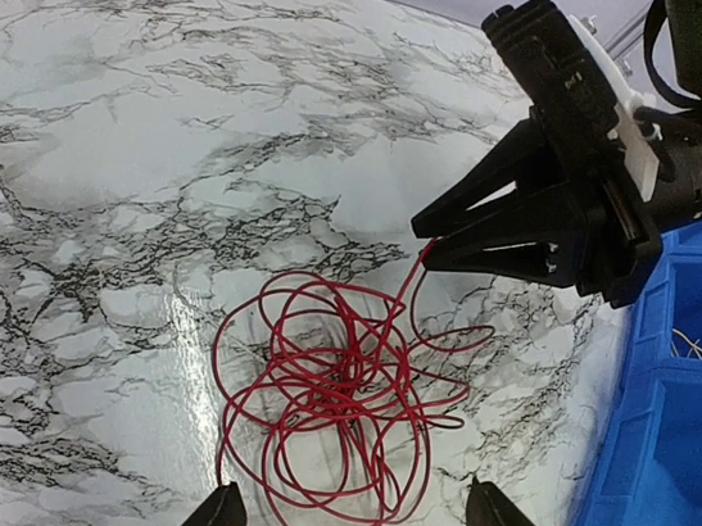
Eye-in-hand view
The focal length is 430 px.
The z-distance from the camera to point (31, 235) is 0.18 m.
The z-distance from the camera to point (149, 23) is 0.28 m.
The z-distance from the camera to point (227, 497) is 0.08 m.
The z-distance from the camera to point (420, 42) is 0.42 m.
The z-distance from the camera to point (511, 388) is 0.27 m.
The z-distance from the camera to point (555, 435) is 0.27 m.
Seen from the camera, point (182, 314) lies at a depth of 0.20 m.
